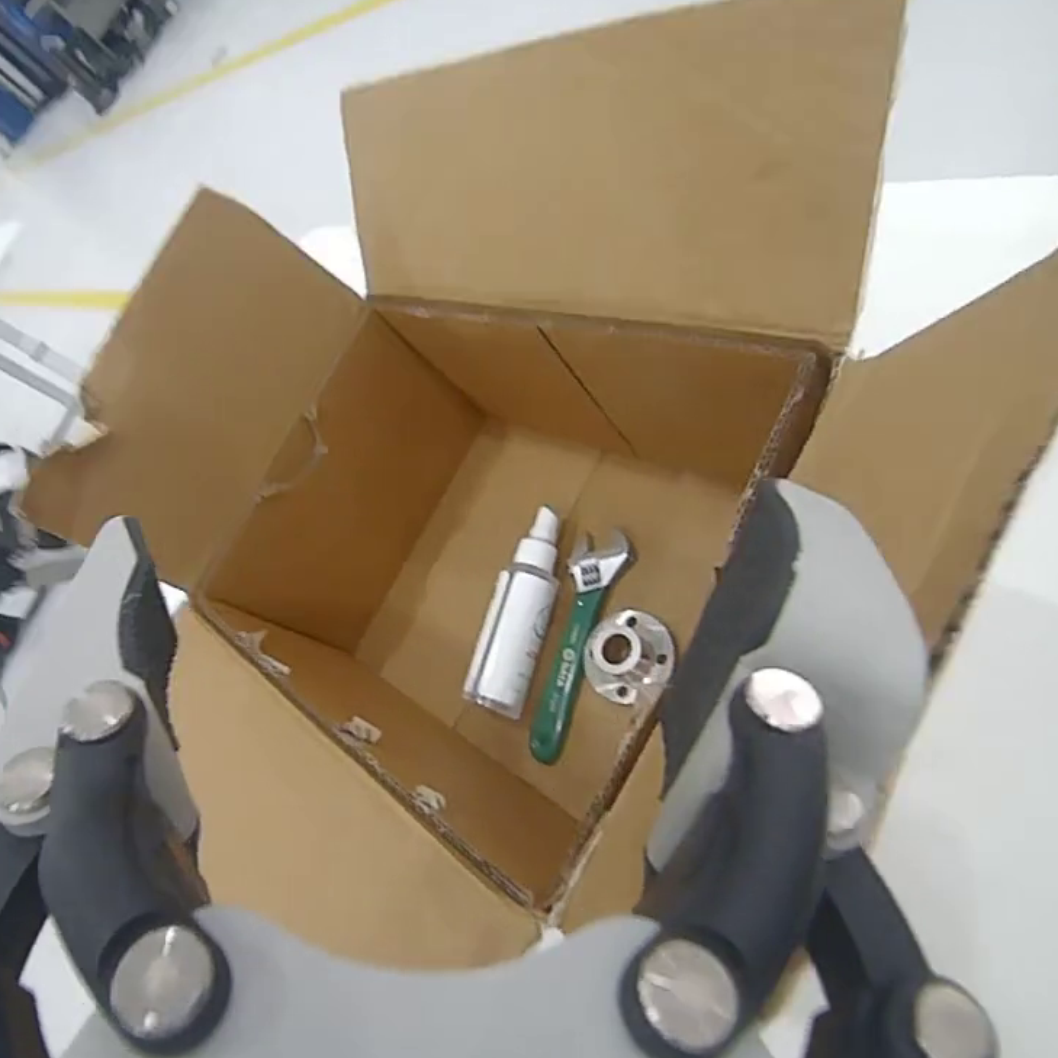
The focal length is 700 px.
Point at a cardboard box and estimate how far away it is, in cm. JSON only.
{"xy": [613, 232], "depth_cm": 30.0}
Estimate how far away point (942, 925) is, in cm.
28.3
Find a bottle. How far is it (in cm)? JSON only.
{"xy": [515, 626], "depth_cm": 43.9}
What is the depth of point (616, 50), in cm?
26.7
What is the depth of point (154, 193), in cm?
312.1
